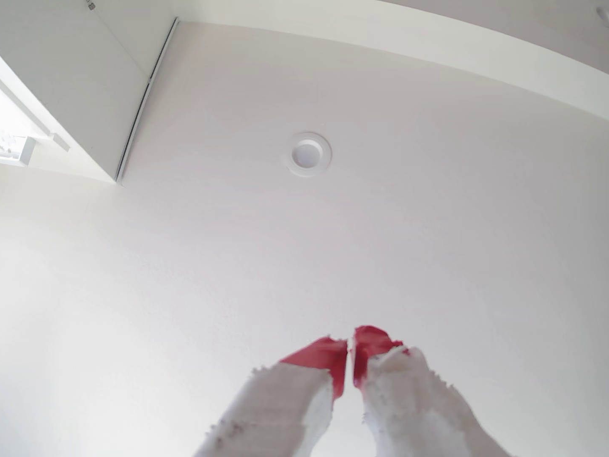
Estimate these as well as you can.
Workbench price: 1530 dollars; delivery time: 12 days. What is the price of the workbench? 1530 dollars
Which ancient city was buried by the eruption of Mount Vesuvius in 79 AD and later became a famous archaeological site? Pompeii was buried by the eruption of Mount Vesuvius.
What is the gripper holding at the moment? The gripper isn't holding anything.
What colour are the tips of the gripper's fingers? Red
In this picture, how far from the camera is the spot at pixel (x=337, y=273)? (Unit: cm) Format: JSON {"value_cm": 84.0}
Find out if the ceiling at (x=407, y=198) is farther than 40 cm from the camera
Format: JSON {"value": true}
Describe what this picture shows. A gripper with two fingers points up toward a plain ceiling that has a round fixture on it, with part of a cabinet-like panel at the upper left.
